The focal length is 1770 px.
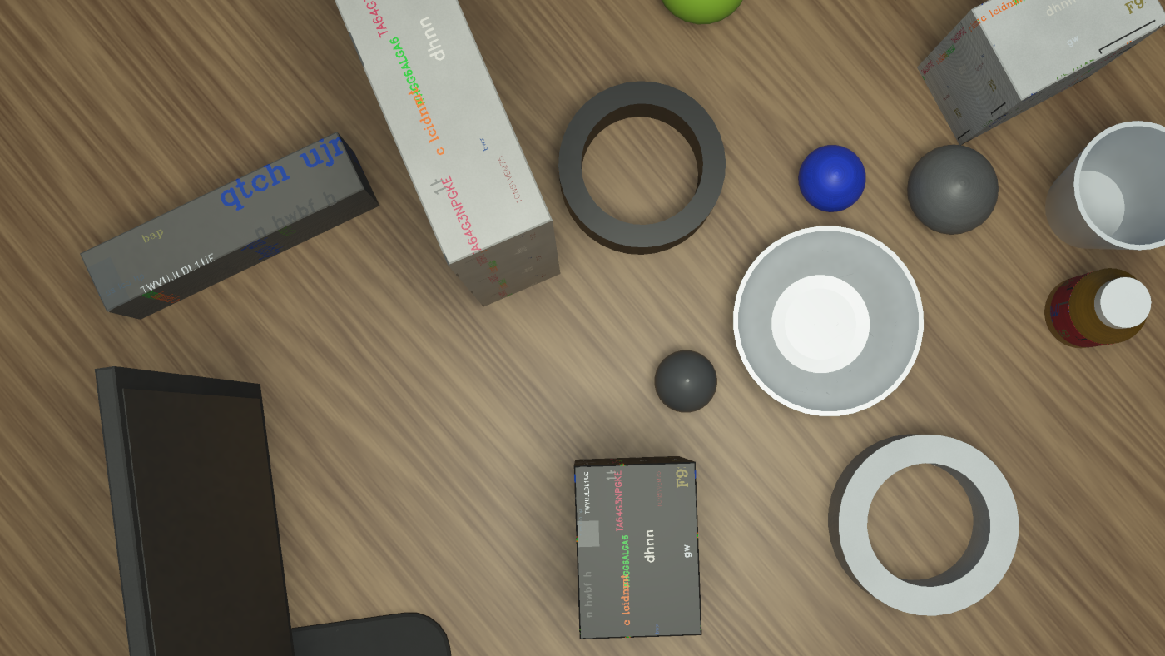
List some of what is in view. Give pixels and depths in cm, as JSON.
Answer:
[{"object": "bottle", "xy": [1097, 308], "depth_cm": 105.5}]

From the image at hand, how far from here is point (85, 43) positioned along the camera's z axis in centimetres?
115.3

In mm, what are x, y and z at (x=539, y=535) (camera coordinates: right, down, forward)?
(-28, 133, 1136)

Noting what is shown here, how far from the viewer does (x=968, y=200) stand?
3.585ft

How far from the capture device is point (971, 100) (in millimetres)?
1075

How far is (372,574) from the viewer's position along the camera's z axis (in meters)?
1.14

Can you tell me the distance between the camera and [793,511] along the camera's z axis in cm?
113.7

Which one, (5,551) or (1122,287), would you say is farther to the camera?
(5,551)

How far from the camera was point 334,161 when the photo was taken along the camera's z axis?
106.6cm

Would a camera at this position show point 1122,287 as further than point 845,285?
No

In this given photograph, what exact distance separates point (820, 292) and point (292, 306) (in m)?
0.34

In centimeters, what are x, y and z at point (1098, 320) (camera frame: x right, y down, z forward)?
(31.0, -0.4, 106.2)

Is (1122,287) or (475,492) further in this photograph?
(475,492)

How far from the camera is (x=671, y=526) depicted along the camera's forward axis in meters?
0.96

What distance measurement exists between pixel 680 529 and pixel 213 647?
0.27 m

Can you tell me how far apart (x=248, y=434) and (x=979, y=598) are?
1.492ft

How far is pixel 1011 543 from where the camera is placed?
108.8 cm

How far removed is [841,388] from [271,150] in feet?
1.31
